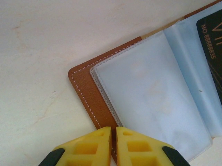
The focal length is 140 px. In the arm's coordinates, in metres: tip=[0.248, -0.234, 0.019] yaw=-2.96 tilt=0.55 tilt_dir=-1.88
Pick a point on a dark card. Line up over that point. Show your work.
Dark card: pixel (212, 41)
Going straight down, the gripper lands at: (112, 132)
Error right in the picture: about 0.068 m
Error up in the picture: about 0.064 m
Picture right, in the arm's axes = (cos(yaw), sin(yaw)) = (cos(-2.96), sin(-2.96)) = (-0.984, -0.181)
Picture up, in the arm's axes = (-sin(yaw), cos(yaw)) = (0.181, -0.984)
Move = error right * picture right + error up * picture up = 0.068 * (-0.984, -0.181) + 0.064 * (0.181, -0.984) = (-0.055, -0.075) m
New position = tip + move = (0.248, -0.234) + (-0.055, -0.075) = (0.193, -0.309) m
Length of the move = sqrt((-0.055)^2 + (-0.075)^2) = 0.093 m
Lined up before moving (within 0.02 m)? 0.093 >= 0.02, so no
